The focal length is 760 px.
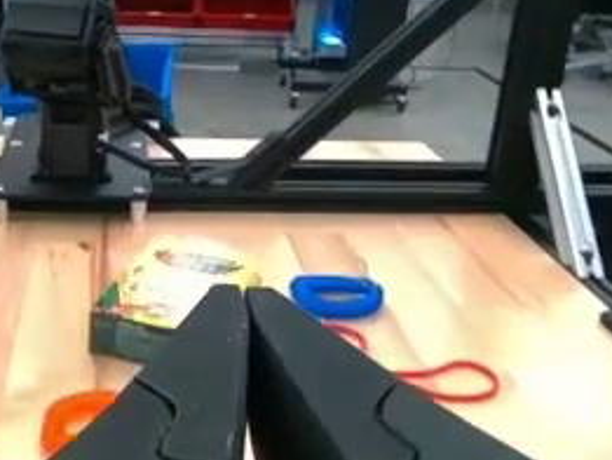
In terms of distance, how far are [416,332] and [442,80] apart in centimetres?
370.9

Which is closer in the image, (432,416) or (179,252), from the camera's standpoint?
(432,416)

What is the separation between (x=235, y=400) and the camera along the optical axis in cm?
7.4

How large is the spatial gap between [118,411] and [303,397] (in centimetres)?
1.8

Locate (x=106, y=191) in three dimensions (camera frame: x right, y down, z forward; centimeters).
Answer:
(-15.4, -3.0, 57.1)

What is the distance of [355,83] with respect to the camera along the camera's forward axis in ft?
1.955

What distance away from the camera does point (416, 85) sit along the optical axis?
3887 mm

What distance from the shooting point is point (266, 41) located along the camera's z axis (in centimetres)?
375.9

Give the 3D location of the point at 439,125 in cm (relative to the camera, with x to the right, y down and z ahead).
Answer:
(55.4, -45.1, 337.5)

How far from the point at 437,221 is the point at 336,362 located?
55.9 cm

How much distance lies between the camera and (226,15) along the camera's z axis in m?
3.743

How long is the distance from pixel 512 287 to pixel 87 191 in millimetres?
312

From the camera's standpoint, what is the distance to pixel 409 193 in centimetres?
64.0

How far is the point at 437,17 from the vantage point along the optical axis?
1.915ft

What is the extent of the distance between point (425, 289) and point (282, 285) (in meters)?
0.096

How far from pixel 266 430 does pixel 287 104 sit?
3.425 m

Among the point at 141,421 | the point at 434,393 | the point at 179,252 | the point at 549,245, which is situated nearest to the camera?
the point at 141,421

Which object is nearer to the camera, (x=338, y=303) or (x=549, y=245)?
(x=338, y=303)

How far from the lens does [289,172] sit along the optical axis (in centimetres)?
64.9

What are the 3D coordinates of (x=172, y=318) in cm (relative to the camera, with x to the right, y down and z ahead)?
(-7.3, 4.7, 40.6)

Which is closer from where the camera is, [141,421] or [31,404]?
[141,421]

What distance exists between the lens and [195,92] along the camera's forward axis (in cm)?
355.6

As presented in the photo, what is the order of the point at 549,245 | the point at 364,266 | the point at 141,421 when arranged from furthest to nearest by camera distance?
the point at 549,245 > the point at 364,266 > the point at 141,421
